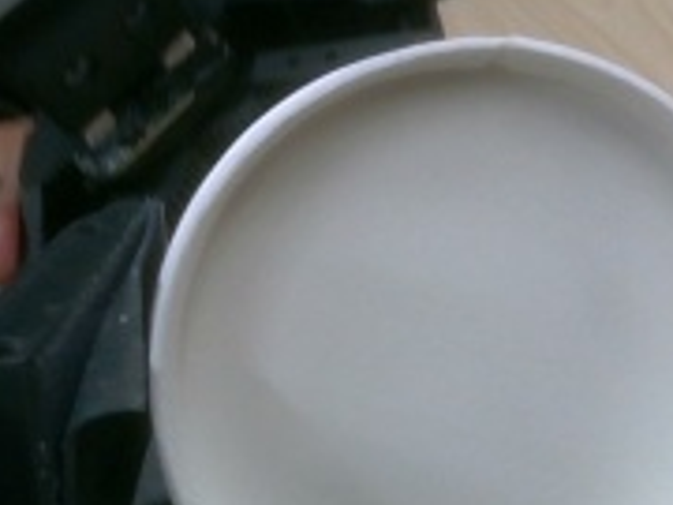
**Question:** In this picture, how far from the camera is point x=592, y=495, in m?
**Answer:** Roughly 0.080 m from the viewpoint.

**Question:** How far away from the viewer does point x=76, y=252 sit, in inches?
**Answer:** Its depth is about 3.4 in.

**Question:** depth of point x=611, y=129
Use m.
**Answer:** 0.079 m, roughly.

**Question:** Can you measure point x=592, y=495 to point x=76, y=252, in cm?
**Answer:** It's about 5.8 cm.

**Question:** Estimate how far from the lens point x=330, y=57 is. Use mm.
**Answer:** Depth: 204 mm.

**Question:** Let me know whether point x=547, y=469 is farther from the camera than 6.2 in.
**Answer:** No

